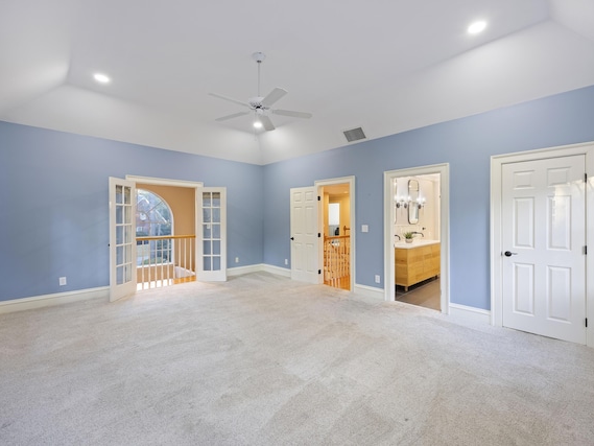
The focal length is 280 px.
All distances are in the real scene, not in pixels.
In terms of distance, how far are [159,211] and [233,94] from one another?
691cm

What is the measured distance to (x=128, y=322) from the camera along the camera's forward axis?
12.3ft

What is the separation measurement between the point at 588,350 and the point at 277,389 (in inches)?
125

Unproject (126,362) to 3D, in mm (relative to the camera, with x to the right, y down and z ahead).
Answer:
(-1611, 1326, 2690)

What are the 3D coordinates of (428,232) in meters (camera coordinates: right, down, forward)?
(3.13, 0.23, 6.73)

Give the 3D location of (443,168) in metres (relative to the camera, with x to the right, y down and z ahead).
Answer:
(2.05, -0.76, 3.96)

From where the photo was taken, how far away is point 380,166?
470 cm

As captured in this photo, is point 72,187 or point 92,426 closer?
point 92,426

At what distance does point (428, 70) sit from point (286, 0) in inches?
76.8

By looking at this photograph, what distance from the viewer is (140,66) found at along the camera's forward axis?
3.28 metres

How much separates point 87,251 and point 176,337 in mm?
2679

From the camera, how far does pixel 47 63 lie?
304 cm

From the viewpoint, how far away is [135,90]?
12.8 ft

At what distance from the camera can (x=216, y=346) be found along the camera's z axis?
304cm

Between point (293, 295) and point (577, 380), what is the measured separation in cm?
358

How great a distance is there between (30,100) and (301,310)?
475 centimetres

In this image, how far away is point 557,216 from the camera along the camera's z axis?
3.12m

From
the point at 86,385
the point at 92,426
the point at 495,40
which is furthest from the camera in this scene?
the point at 495,40

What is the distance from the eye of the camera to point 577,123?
9.77 ft

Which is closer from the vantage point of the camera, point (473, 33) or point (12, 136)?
point (473, 33)

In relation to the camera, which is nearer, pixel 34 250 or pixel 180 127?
pixel 34 250

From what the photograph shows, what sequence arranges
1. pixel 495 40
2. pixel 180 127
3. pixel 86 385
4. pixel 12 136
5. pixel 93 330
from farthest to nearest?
pixel 180 127, pixel 12 136, pixel 93 330, pixel 495 40, pixel 86 385

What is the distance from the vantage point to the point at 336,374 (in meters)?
2.47
